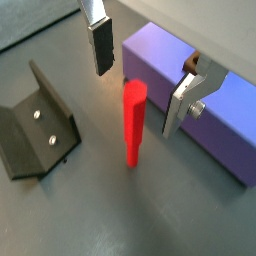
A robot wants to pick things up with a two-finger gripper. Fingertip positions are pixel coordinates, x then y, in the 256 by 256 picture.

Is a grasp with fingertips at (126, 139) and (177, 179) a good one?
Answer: No

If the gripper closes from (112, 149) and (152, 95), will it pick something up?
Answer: Yes

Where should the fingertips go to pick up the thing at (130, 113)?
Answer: [[113, 118], [154, 120]]

